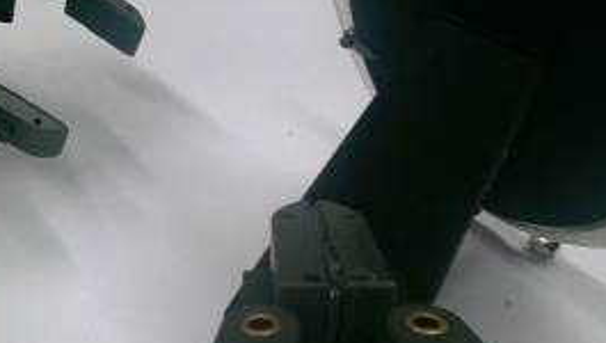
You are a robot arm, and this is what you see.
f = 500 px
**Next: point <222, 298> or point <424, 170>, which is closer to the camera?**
Point <424, 170>.

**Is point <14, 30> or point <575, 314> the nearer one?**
Point <575, 314>.

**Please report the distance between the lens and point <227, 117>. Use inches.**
11.4 inches.

